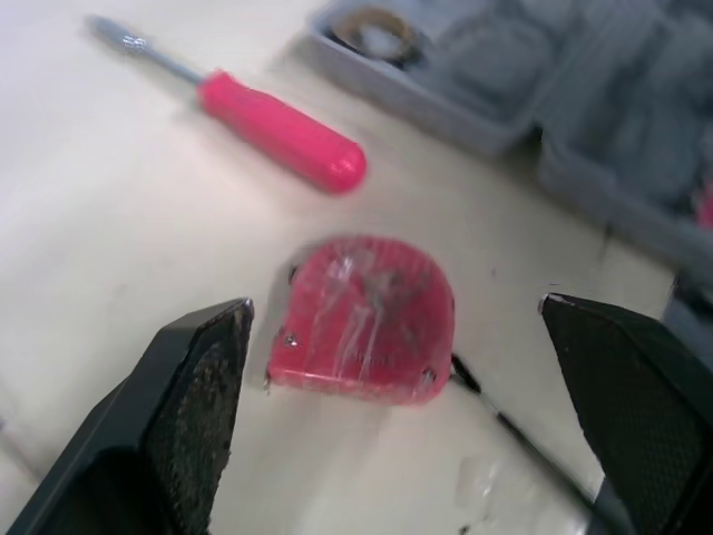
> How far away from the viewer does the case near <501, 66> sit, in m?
0.207
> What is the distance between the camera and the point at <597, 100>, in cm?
20.2
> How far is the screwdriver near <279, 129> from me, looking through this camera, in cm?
18.0
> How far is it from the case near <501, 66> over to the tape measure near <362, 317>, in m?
0.146
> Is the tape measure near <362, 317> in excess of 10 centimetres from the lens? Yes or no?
yes
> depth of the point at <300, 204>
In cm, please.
17.5
